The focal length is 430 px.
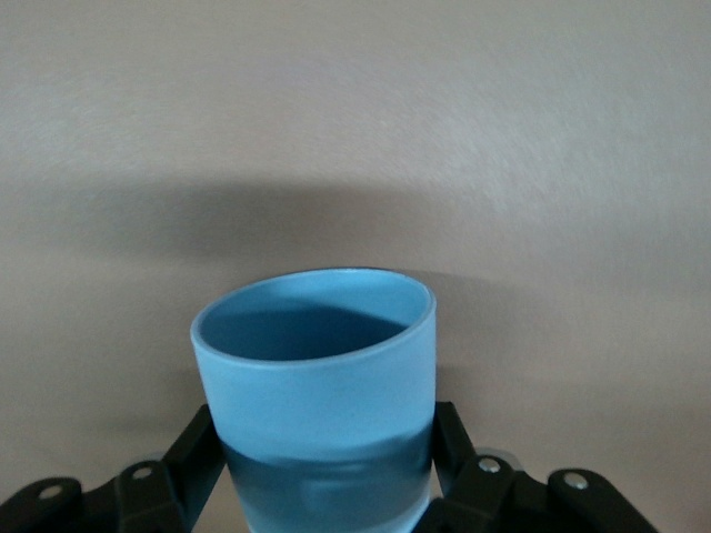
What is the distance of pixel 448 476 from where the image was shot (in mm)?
129

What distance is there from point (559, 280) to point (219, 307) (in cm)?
12.8

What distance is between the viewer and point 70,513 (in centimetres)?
10.2

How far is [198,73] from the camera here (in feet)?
0.52

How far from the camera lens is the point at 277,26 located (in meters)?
0.15

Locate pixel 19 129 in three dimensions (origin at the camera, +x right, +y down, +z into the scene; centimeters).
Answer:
(-13.3, -5.4, 16.7)

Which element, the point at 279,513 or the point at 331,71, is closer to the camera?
the point at 279,513

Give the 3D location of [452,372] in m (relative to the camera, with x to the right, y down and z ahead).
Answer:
(0.038, 0.042, 0.174)

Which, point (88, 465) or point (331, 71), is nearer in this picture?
point (331, 71)

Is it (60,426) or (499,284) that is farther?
(60,426)

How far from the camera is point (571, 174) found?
0.16 meters

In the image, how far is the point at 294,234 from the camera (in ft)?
0.55

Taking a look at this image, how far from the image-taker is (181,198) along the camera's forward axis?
6.61 inches

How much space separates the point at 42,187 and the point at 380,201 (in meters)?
0.14

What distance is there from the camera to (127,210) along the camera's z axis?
17.0 cm

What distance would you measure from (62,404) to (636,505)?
25.2cm

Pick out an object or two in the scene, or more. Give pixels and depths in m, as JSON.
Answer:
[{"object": "cup", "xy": [317, 366], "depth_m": 0.111}]

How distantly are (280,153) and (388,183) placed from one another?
4.2 cm
